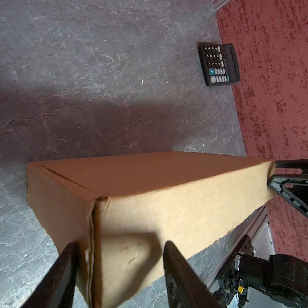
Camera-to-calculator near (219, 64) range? Around 56.8 centimetres.
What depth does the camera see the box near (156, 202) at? Around 9.8 centimetres.
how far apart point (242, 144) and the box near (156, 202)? Around 65.9 centimetres.
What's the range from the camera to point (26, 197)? Around 18.0 centimetres.
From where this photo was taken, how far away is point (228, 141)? Around 60.6 centimetres.
